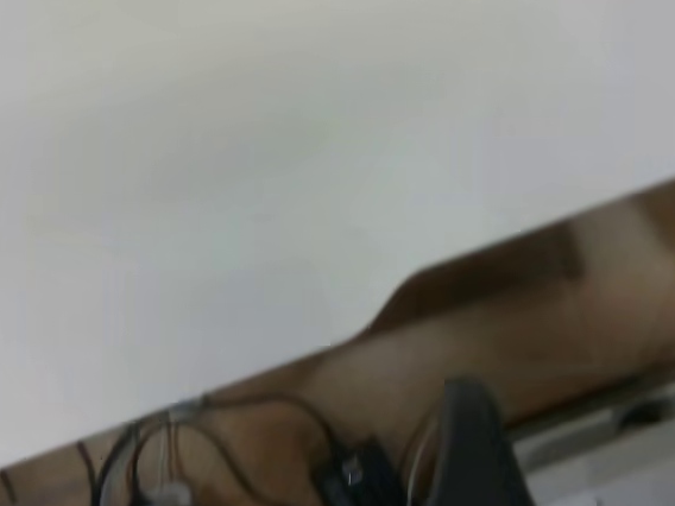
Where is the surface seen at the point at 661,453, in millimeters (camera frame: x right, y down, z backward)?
(501, 311, -1134)

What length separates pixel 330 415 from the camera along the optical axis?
126.4cm

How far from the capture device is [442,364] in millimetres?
1290

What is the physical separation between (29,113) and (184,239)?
0.389 ft

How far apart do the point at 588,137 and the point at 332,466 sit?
3.063 feet

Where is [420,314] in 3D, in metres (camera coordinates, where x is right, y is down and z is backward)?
(0.147, 0.109, -1.295)

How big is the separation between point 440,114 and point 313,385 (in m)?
0.897

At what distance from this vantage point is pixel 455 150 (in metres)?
0.432

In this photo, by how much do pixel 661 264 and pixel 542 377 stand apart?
0.304 metres

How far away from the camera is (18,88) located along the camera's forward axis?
435 mm

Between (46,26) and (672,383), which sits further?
(672,383)

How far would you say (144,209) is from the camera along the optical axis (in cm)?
42.7

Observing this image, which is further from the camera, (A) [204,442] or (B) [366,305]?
(A) [204,442]

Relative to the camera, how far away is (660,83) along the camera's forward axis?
1.435ft

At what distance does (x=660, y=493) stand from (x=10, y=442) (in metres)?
1.018

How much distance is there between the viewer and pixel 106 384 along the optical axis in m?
0.415

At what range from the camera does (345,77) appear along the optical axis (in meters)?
0.437

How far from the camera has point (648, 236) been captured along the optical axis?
1.343m

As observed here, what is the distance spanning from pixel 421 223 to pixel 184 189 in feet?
0.461

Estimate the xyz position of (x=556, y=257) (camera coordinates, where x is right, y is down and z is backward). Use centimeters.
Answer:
(39.9, 0.8, -133.1)

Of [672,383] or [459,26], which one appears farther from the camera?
[672,383]
